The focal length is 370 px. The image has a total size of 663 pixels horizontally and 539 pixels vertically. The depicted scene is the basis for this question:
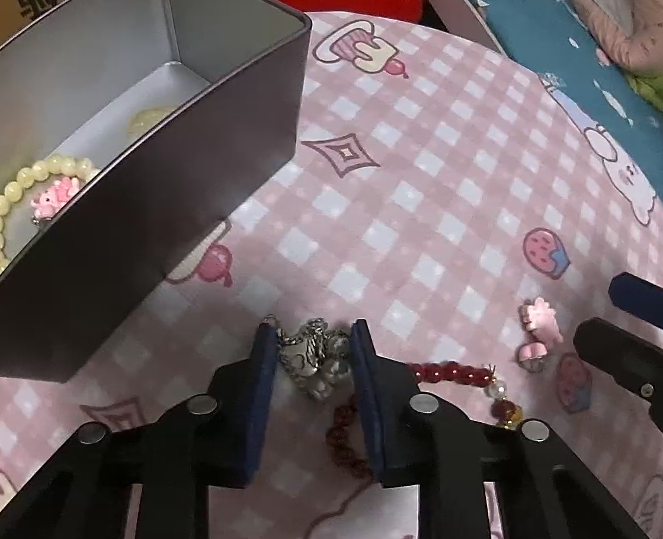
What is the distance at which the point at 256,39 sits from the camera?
0.366 feet

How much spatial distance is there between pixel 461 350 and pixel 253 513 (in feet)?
0.332

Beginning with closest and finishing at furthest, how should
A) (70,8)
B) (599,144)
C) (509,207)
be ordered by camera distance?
1. (70,8)
2. (509,207)
3. (599,144)

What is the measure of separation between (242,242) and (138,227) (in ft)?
0.163

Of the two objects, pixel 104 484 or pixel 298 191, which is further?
pixel 298 191

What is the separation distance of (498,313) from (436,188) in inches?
2.48

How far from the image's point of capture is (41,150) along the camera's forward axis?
126 millimetres

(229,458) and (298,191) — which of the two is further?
(298,191)

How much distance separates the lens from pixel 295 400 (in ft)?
0.406

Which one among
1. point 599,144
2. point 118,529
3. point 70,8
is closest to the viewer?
point 118,529

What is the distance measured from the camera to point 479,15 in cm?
74.8

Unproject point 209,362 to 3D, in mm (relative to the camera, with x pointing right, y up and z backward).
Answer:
(-43, -33, -122)

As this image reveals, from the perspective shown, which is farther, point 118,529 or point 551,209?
point 551,209

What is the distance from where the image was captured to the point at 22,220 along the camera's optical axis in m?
0.120

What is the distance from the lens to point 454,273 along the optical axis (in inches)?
5.87

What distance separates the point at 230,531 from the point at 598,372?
184mm

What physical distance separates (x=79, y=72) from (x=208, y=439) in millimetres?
155

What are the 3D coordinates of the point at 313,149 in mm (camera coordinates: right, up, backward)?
(-8, 53, -156)

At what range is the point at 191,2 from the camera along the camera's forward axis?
11.2cm

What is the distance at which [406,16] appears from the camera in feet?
3.248

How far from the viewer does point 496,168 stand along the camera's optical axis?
0.565 ft

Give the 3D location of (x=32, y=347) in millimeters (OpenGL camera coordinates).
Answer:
(-84, -24, -77)

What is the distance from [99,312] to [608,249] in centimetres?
25.2
